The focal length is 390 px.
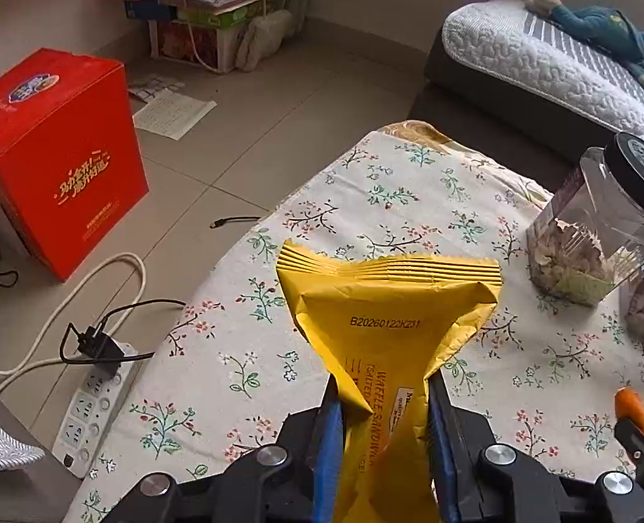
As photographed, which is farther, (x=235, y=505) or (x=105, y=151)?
(x=105, y=151)

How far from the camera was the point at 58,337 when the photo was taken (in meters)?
0.52

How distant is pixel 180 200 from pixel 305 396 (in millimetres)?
556

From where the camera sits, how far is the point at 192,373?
0.27m

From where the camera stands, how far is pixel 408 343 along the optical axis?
0.11m

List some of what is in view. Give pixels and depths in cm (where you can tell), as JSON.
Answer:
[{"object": "red box", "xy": [57, 155]}, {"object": "power strip", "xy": [92, 413], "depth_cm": 44.2}, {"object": "floral tablecloth", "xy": [243, 325], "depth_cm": 29.4}, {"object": "yellow snack wrapper", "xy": [391, 312], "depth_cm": 11.3}]

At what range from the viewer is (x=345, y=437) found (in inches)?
3.89

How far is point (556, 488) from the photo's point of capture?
59mm

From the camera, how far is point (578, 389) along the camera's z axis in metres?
0.28

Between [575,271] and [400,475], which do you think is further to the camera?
[575,271]

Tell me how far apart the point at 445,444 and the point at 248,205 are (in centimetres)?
67.8

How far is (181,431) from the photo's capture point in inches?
9.47

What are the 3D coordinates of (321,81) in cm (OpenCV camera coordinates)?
(-1.7, -50.5, 101.2)

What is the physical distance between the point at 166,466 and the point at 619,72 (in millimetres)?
904

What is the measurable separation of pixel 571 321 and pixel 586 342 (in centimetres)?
2.6

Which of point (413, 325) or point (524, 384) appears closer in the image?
point (413, 325)

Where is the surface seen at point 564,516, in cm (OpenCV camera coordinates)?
(4.6, 5.1, 5.3)

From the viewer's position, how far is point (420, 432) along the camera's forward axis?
3.82 inches
